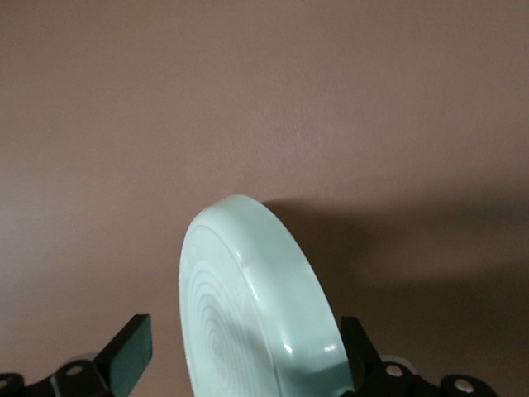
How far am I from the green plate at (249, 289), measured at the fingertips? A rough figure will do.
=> 4 cm
